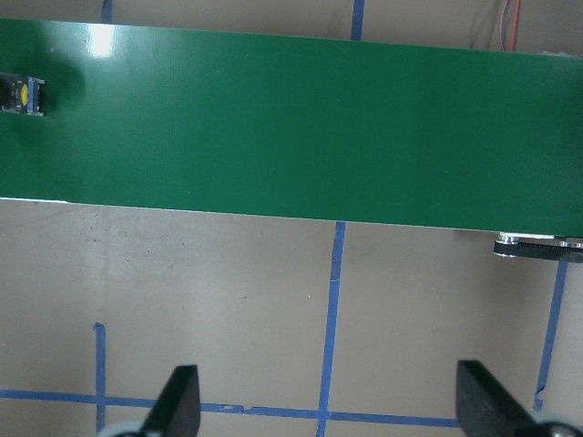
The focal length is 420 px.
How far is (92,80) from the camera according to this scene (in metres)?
0.342

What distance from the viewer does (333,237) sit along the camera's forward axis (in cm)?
43.2

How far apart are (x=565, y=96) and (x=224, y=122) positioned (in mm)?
278

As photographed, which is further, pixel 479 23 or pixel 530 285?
pixel 530 285

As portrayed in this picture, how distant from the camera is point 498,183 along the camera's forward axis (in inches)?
13.88

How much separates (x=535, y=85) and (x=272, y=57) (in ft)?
0.698

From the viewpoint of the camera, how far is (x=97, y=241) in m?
0.433

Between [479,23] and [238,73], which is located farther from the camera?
[479,23]

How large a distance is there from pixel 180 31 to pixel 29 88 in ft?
0.414

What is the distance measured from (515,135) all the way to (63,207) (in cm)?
42.7

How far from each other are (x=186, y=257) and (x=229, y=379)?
0.142 m

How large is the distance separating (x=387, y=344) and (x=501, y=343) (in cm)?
12.3

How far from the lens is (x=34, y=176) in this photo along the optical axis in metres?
0.354

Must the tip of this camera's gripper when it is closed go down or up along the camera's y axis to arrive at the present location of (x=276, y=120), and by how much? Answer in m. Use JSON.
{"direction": "up", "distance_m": 0.139}

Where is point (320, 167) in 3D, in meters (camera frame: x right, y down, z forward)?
(0.023, -0.044, 0.351)

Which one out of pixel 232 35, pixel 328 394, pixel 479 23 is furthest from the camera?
pixel 328 394

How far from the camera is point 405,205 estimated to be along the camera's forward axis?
13.97 inches

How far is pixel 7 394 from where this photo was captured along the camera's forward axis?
0.458m

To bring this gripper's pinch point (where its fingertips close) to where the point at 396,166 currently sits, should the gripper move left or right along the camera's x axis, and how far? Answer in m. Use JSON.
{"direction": "right", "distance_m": 0.074}

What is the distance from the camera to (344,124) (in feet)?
1.135

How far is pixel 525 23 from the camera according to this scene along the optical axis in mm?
401

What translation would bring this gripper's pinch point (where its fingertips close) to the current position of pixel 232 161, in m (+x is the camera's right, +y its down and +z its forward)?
(-0.062, -0.106, 0.191)

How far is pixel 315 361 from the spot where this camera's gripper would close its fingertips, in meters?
0.309

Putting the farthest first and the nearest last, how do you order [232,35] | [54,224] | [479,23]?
[54,224]
[479,23]
[232,35]

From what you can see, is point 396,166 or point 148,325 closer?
point 396,166

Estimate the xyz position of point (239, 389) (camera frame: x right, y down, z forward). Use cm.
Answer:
(-5.8, 18.4, 45.9)

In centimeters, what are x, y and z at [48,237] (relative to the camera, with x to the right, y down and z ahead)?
(-25.0, 1.8, 43.1)
